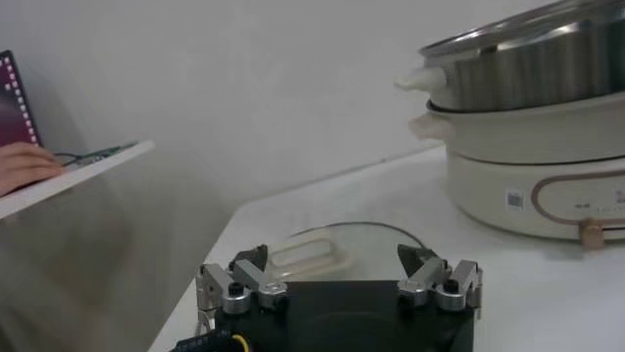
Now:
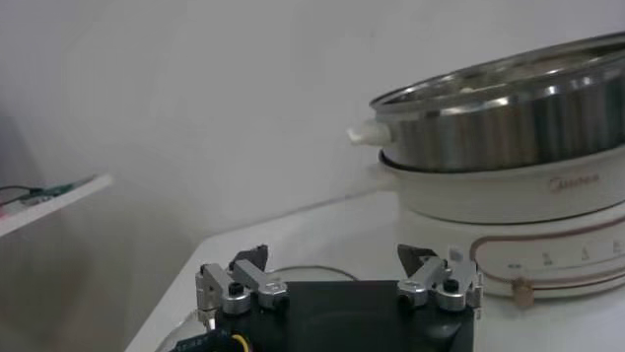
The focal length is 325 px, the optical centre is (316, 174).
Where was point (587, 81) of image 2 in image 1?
out of view
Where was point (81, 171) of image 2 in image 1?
[121, 139]
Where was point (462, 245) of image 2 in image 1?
[523, 188]
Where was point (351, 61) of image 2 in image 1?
[388, 18]
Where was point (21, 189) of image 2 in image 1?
[68, 156]
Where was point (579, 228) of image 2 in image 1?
out of view
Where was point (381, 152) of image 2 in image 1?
[430, 101]
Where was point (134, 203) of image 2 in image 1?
[172, 170]
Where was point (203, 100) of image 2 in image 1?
[238, 64]
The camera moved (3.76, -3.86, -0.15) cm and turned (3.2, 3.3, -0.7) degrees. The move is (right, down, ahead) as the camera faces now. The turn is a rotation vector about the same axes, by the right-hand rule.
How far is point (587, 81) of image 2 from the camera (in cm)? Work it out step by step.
In image 1: out of view, so can't triangulate
Depth by eye ≈ 24.5 cm
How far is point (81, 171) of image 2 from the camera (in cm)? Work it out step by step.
In image 1: (121, 139)
Lens distortion: small
Corrected for the turn = (121, 139) rotated by (-3.2, -3.3, 0.7) degrees = (96, 154)
Disparity in y = 154 - 171 = -17 px
Pixels from centre = 154 - 174 = -20 px
Depth = (focal length × move down - pixels from centre × move ahead) / disparity = (325 × (-3.86) - (-20) × (-0.15)) / (-17) = (-1254.5 - 3) / (-17) = -1257.5 / (-17) = 74.0 cm
